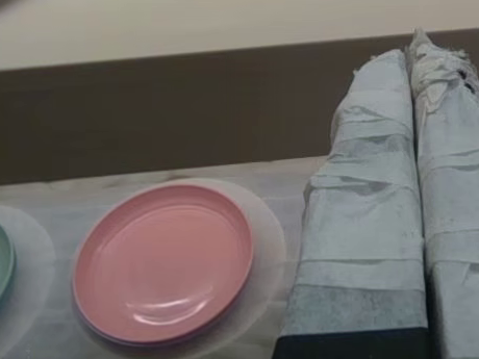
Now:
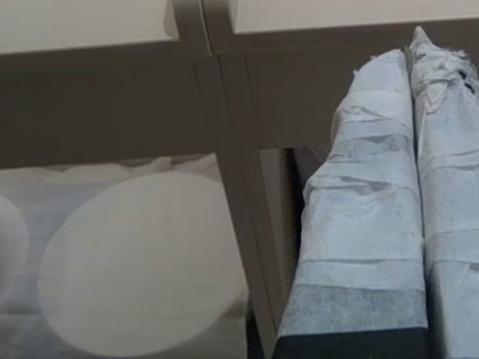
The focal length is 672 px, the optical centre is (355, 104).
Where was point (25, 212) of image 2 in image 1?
[268, 202]
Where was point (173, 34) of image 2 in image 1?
out of view
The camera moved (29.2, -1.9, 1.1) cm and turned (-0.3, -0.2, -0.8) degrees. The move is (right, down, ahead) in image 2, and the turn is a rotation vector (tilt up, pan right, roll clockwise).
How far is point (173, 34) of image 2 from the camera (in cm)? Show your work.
Same point in image 1: out of view, so can't triangulate
Depth by eye ≈ 36.1 cm
